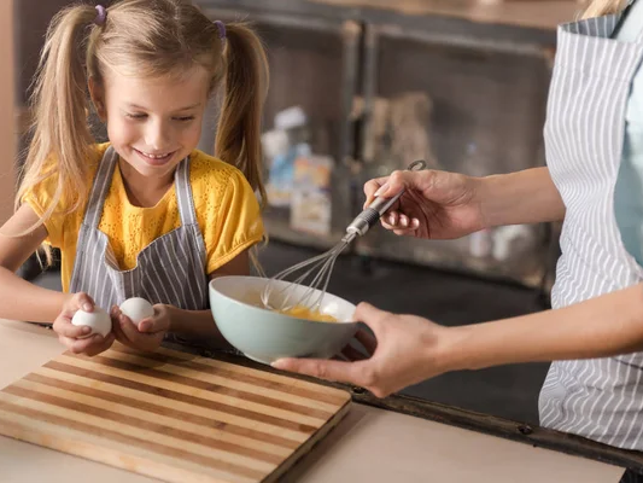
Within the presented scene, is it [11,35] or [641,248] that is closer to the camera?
[641,248]

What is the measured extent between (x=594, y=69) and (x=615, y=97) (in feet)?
0.19

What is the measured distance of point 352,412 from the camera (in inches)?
48.0

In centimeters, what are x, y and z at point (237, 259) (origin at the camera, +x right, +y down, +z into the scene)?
(-13, 3, 156)

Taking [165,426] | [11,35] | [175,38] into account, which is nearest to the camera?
[165,426]

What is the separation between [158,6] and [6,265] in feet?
1.50

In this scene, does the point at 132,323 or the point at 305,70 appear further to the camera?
the point at 305,70

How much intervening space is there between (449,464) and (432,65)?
2.45 meters

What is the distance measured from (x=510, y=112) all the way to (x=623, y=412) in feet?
7.02

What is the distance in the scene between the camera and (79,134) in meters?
1.53

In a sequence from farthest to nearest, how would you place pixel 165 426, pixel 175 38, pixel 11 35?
pixel 11 35
pixel 175 38
pixel 165 426

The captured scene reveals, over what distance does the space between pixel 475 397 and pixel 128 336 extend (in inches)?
69.7

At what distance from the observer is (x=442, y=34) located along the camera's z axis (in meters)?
3.25

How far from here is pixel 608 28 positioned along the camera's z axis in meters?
1.28

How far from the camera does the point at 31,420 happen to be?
113cm

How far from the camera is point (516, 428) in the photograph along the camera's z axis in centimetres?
117

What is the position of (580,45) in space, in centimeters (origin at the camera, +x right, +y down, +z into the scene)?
(32, -25, 123)

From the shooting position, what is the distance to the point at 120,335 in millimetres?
1296

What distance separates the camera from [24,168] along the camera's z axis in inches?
64.1

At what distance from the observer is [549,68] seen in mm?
3135

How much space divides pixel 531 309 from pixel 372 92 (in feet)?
3.06

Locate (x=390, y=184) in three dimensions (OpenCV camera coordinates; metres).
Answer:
(0.10, -0.08, 1.43)

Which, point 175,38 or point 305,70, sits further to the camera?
point 305,70
